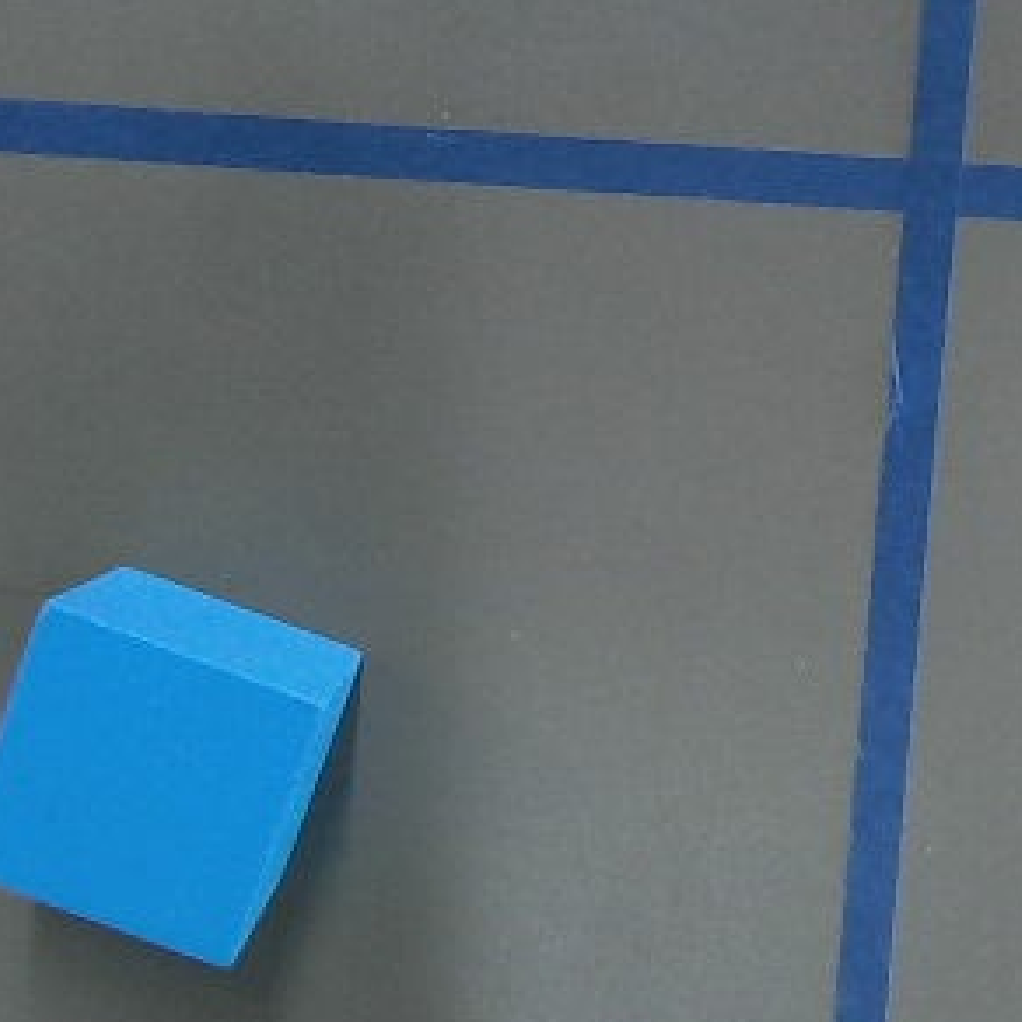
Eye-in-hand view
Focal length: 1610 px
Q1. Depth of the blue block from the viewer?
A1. The camera is 27.0 centimeters from the blue block.

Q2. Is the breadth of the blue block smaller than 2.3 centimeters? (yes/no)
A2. no

